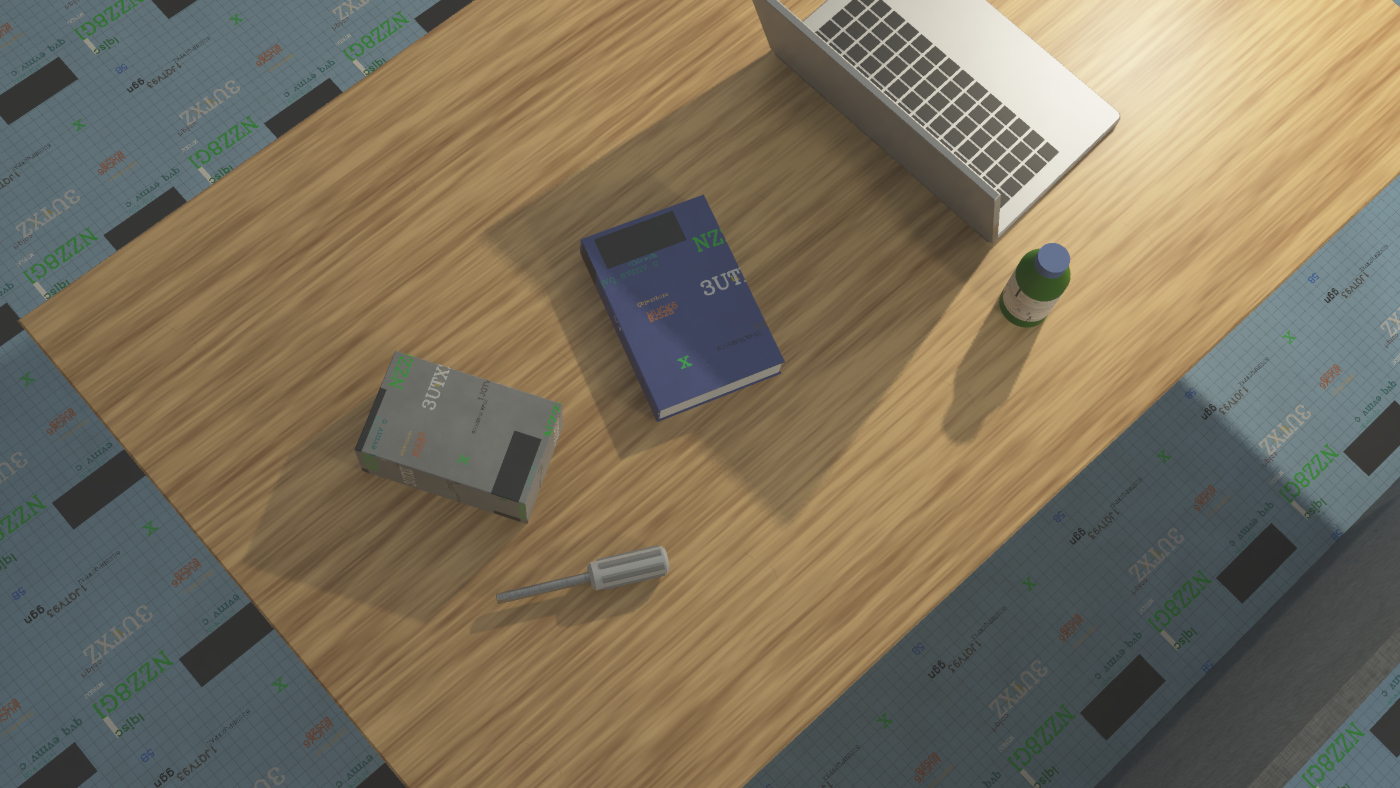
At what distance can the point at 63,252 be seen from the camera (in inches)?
86.75

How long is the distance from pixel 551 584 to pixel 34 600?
0.910 metres

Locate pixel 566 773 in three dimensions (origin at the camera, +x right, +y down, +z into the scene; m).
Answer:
(-0.115, 0.326, 1.418)

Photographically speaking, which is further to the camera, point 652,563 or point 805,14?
point 805,14

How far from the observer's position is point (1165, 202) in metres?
1.655

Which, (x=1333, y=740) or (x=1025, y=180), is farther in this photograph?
(x=1333, y=740)

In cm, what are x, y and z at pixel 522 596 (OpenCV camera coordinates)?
(-15.6, 17.8, 145.2)

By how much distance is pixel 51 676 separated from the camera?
2.010 m

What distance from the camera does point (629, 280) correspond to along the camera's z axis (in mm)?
1550

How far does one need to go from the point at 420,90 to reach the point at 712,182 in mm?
305

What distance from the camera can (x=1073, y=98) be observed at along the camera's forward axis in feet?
5.498

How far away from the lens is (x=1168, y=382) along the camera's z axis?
1.587 metres

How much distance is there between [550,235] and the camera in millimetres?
1594

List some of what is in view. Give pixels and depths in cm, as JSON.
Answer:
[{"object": "box", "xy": [460, 437], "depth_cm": 145.0}, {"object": "bottle", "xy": [1036, 285], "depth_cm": 152.2}]

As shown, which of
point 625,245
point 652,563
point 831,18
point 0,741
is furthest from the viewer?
point 0,741

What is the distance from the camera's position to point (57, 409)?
2128 mm

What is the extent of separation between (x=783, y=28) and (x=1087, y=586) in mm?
952

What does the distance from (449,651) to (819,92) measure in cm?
66.6
